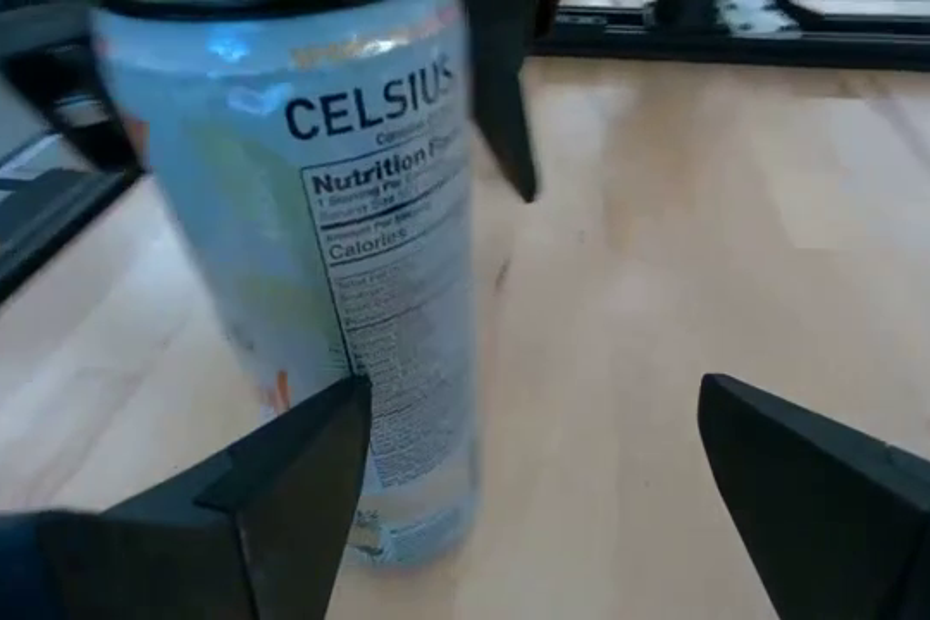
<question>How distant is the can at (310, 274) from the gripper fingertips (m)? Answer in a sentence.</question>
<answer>It measures 0.048 meters.</answer>
